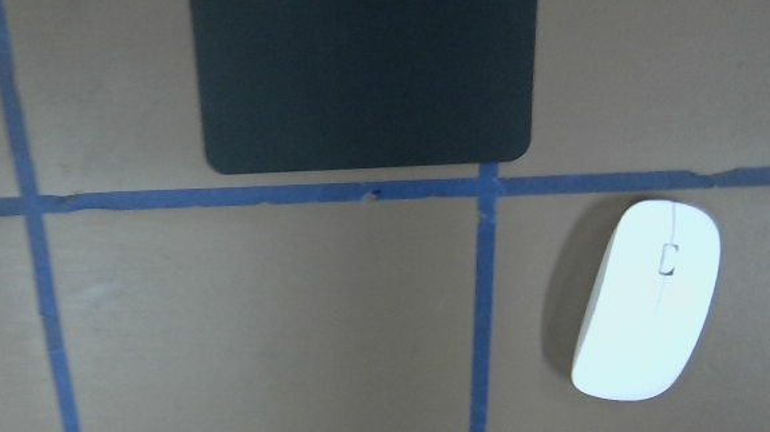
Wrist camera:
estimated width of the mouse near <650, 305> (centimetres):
6.0
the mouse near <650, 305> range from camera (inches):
12.3
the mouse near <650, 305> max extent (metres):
0.110
